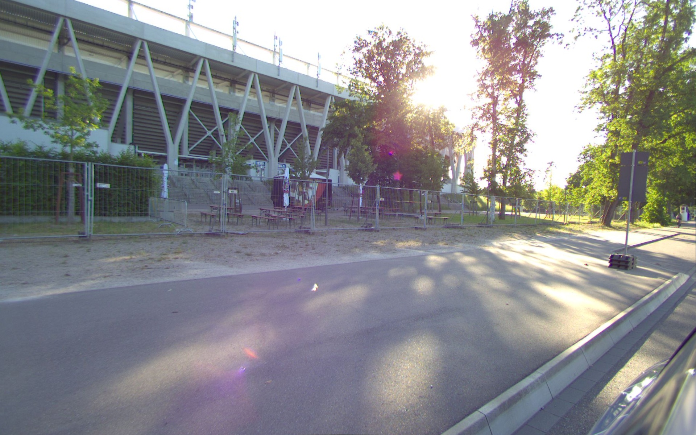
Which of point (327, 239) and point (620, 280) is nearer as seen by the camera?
point (620, 280)

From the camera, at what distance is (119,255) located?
7340 millimetres

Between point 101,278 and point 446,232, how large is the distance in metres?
13.8

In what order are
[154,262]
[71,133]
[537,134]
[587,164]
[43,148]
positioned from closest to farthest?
[154,262]
[71,133]
[43,148]
[537,134]
[587,164]

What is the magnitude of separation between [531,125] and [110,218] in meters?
32.5

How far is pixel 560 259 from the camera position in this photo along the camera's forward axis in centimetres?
997

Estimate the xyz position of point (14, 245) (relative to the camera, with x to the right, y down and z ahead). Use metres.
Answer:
(-7.40, 0.69, 8.11)

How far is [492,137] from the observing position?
116 feet

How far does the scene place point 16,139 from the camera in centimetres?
1377

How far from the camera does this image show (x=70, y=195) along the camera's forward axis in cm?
1219

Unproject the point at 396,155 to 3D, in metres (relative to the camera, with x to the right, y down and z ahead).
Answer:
(5.00, -5.24, 33.70)

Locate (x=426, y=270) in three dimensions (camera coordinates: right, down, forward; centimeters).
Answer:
(172, 113, 745)

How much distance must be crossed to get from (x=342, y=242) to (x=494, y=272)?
4.96m

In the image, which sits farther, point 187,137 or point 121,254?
point 187,137

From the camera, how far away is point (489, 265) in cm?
836

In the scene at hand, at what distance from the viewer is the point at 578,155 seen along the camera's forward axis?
7510 cm

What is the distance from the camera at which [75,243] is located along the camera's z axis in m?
8.83

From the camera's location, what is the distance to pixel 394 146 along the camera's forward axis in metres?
34.3

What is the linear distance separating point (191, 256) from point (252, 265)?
1.48 m

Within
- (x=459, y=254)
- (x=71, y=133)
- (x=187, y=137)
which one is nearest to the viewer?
(x=459, y=254)

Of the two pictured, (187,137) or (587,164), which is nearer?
(187,137)

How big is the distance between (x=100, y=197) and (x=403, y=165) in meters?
24.4

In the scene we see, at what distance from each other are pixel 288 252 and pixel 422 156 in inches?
1218
